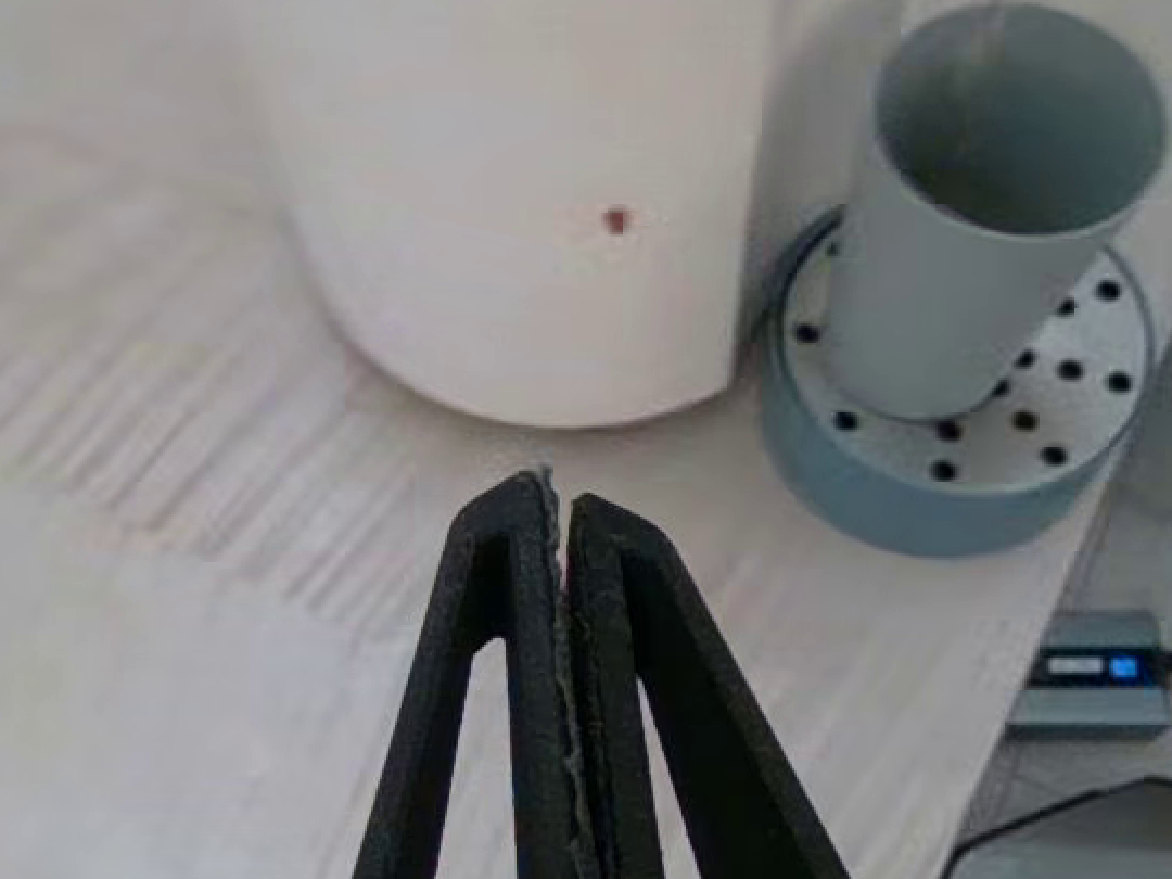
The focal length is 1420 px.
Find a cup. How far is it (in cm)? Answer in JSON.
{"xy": [1016, 131], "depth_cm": 40.2}
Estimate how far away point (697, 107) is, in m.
0.353
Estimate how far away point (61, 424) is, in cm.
54.8
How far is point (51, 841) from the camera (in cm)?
48.3
